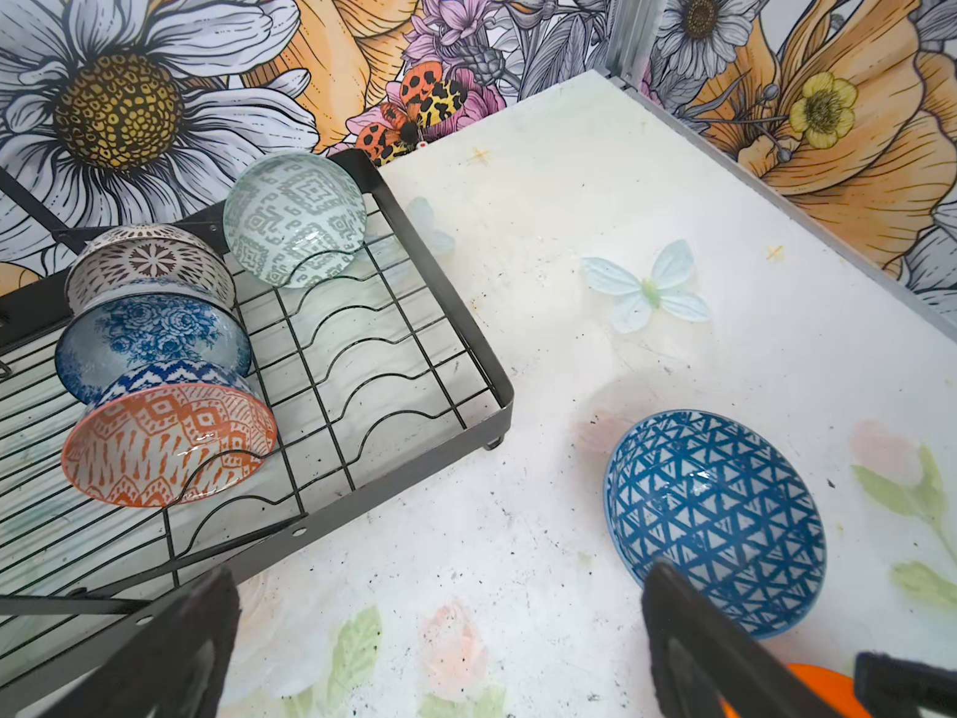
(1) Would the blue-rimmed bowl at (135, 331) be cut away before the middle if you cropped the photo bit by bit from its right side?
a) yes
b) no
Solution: b
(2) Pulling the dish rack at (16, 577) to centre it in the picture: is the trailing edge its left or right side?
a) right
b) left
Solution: b
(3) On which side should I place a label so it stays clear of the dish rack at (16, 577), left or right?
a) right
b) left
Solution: a
